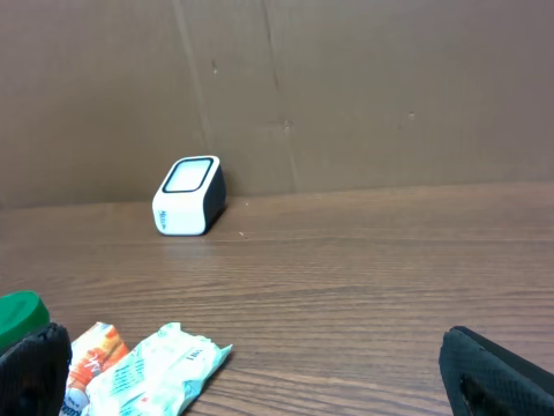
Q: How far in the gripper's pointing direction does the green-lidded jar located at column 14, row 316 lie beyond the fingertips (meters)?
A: Around 0.175 meters.
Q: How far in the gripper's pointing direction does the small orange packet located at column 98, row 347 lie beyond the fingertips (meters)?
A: Around 0.164 meters.
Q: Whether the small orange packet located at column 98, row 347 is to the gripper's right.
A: No.
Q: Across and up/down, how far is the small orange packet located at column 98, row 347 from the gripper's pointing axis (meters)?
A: Left 0.140 meters, down 0.168 meters.
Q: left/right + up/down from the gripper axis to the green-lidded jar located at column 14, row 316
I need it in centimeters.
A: Left 21.3 centimeters, down 14.5 centimeters.
